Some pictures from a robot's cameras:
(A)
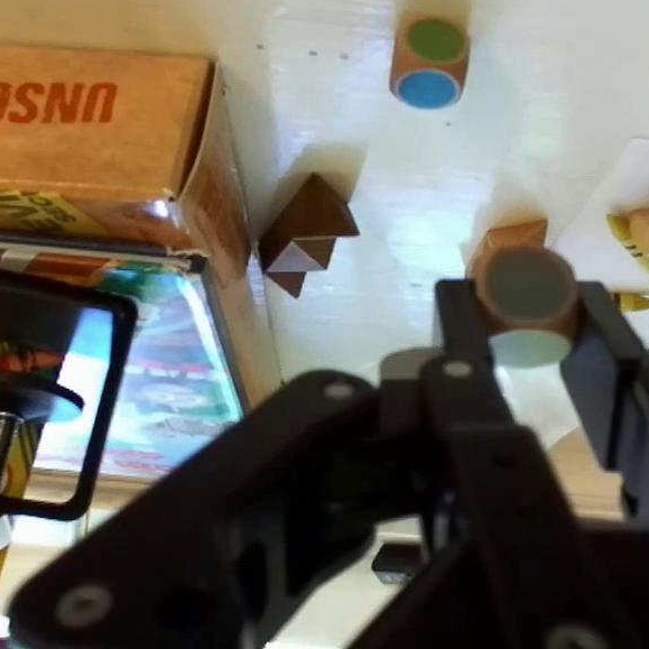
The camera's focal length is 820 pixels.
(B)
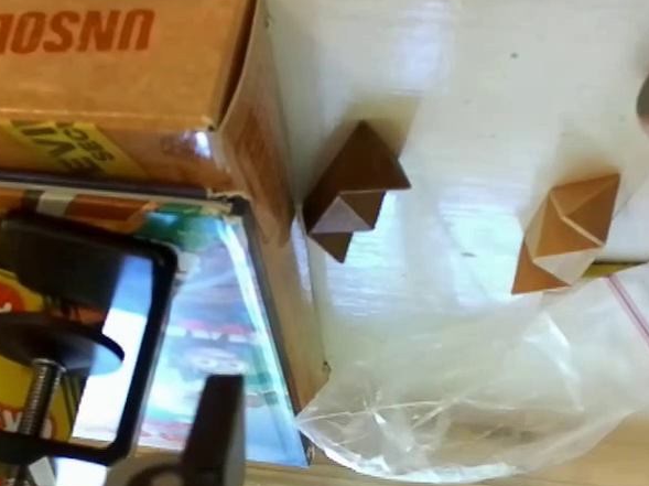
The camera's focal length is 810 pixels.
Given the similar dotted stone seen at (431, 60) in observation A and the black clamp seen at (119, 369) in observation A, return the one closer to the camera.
The similar dotted stone
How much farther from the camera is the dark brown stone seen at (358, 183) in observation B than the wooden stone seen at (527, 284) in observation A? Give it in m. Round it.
0.12 m
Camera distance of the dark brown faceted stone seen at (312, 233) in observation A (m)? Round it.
0.30 m
